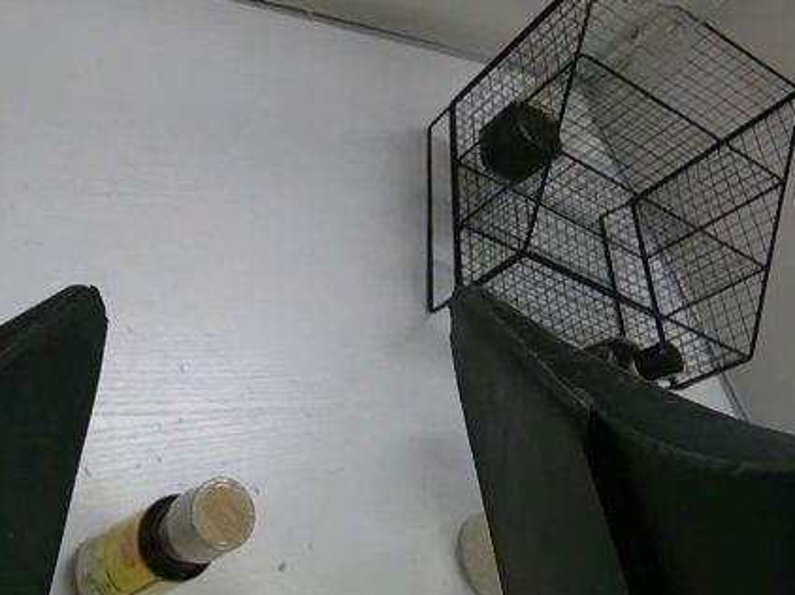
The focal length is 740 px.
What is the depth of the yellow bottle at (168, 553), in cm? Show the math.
Physical size ≈ 3.4 cm
Edges: (144, 510), (184, 580)
Size in pixels = sqrt((184 - 144)^2 + (580 - 510)^2) = 81 px
Depth = focal length * physical size / size in pixels = 740 * 3.4 / 81 = 31.1 cm
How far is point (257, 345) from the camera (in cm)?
51.3
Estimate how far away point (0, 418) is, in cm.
9.9
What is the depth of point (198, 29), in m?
0.651
